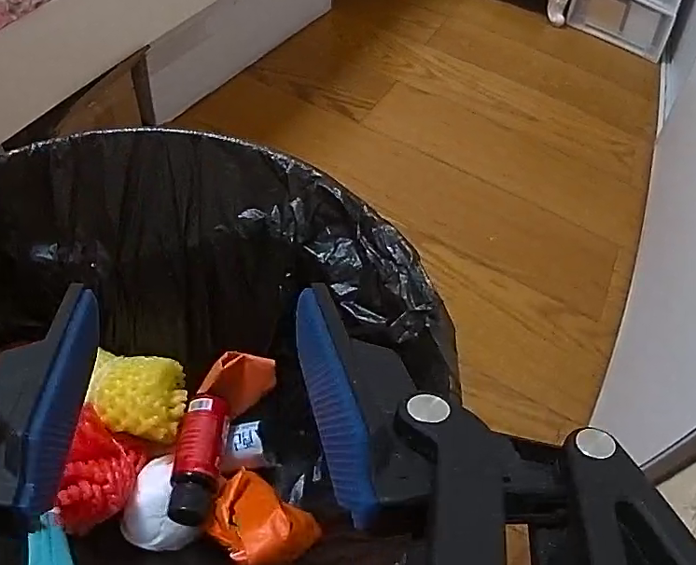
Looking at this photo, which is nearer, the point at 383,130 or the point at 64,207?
the point at 64,207

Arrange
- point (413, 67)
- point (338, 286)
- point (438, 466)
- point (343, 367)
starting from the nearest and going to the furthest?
point (438, 466), point (343, 367), point (338, 286), point (413, 67)

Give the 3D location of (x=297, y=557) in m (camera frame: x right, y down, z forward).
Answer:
(-0.015, 0.123, 0.236)

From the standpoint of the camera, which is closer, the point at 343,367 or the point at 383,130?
the point at 343,367

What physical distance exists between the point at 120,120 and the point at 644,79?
134.0 cm

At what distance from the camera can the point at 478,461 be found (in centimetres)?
7.6

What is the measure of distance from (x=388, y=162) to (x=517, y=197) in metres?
0.261

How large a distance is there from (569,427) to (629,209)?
19.65 inches

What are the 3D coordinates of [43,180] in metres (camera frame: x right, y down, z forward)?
(-0.154, -0.049, 0.260)

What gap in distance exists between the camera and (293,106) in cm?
115.5

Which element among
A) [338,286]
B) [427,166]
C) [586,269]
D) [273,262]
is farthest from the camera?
[427,166]

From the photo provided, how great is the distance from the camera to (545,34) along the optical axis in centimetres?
144.4

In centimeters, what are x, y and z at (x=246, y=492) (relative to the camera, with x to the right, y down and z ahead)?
(-4.2, 10.0, 25.6)

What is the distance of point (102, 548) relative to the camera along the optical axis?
24.8cm

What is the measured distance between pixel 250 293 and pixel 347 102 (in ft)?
3.188

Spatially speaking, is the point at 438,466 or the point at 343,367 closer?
the point at 438,466

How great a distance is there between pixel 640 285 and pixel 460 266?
32.4 cm

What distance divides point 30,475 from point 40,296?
0.252m

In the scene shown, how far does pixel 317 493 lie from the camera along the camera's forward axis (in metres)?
0.277

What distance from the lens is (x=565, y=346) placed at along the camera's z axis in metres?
0.888

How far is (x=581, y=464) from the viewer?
3.02 inches

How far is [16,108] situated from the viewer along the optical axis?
671 mm

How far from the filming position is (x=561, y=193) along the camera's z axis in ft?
3.566
